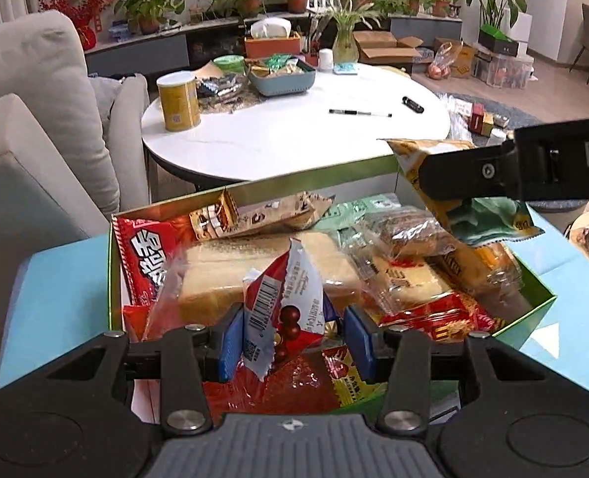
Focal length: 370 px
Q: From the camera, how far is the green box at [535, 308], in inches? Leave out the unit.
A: 7.7
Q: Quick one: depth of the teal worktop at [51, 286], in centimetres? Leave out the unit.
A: 30.4
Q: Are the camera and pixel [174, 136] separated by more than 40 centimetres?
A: Yes
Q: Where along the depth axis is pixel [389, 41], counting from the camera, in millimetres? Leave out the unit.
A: 2051
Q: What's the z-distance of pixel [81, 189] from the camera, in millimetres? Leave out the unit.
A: 427
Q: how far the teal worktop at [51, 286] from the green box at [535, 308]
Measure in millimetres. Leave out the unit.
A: 404
